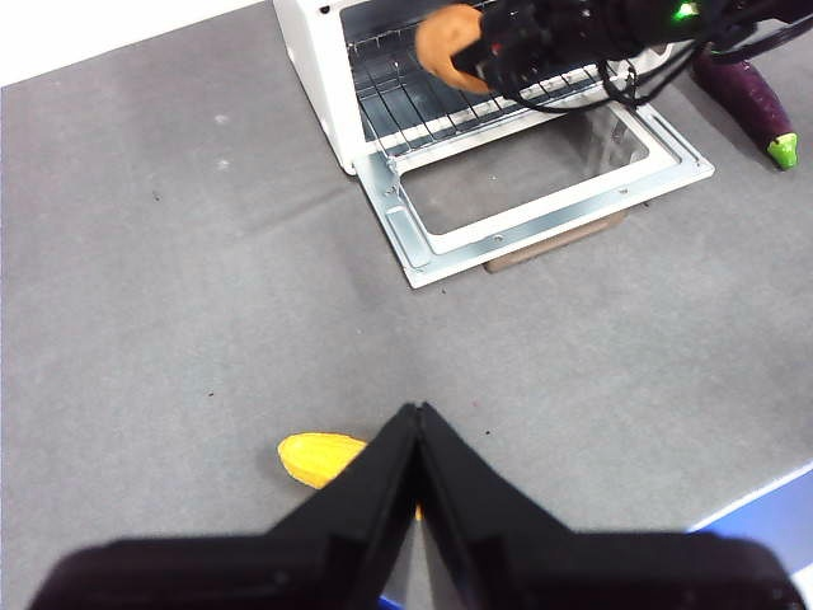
Q1. how far till the fingertips are even with the potato at (447, 48)
Give it in cm.
A1. 42.6

Q2. Is it an upward or downward move in the gripper's image to point at the potato at (447, 48)?
A2. up

Q3. Relative to my gripper, is the potato at (447, 48) on the left or the right?
A3. right

